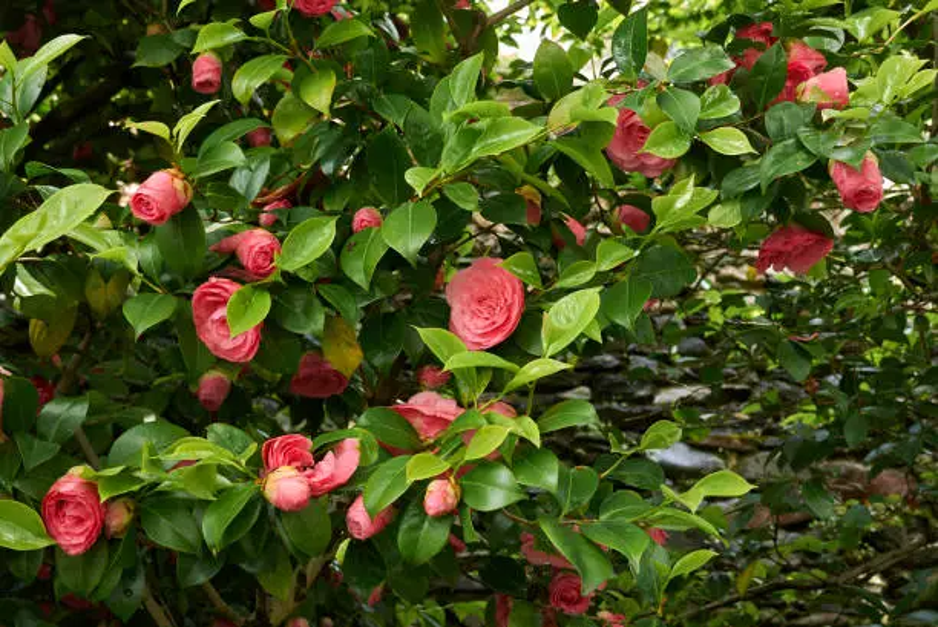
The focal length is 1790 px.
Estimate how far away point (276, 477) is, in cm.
152.5
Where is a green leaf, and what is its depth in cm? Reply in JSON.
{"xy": [578, 554], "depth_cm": 154.4}
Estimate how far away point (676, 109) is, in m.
1.66
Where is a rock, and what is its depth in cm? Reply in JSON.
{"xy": [687, 459], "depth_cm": 371.6}
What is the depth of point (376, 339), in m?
1.76
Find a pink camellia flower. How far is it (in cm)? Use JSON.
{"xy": [485, 304], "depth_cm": 164.5}
